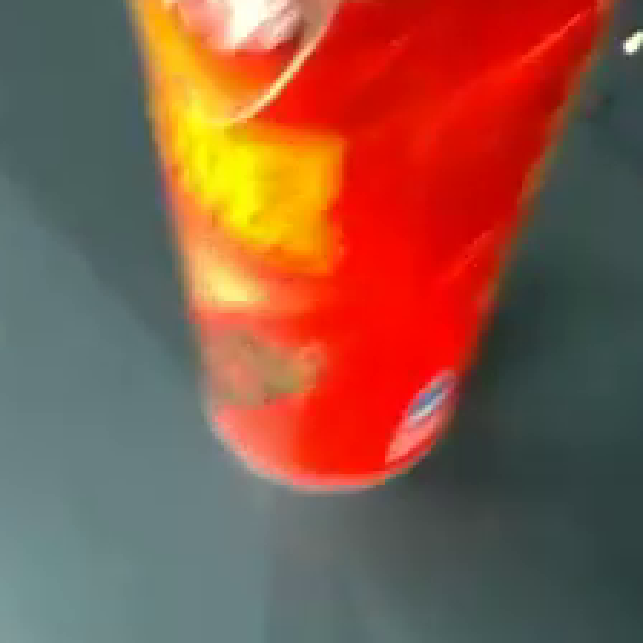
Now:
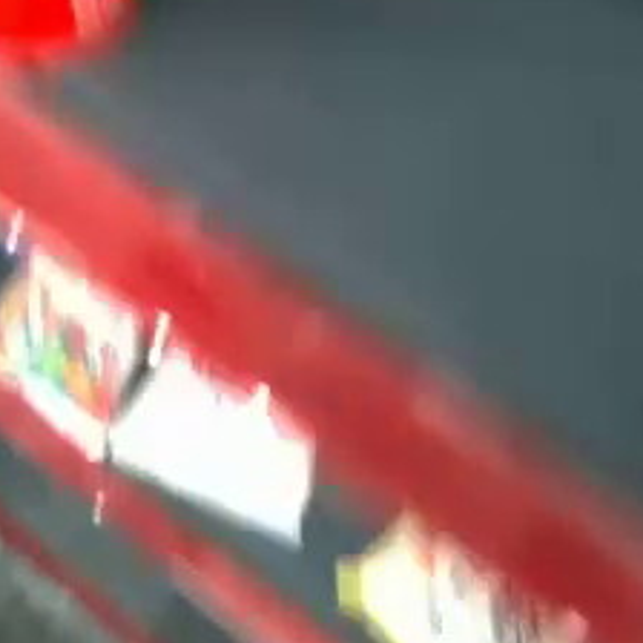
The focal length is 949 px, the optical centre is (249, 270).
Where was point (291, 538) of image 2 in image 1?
out of view
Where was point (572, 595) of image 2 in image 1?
out of view
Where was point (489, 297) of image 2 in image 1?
out of view
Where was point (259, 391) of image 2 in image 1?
out of view
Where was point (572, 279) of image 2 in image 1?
out of view
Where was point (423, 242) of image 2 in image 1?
out of view
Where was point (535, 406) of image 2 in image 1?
out of view
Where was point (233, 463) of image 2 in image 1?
out of view
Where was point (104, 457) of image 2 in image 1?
out of view
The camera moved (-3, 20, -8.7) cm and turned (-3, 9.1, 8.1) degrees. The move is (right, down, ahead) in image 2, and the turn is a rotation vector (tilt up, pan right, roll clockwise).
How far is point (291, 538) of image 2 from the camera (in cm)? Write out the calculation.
In image 1: out of view, so can't triangulate
Depth by eye: about 61.9 cm
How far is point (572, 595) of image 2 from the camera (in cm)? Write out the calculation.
In image 1: out of view, so can't triangulate
Depth by eye: about 22.1 cm
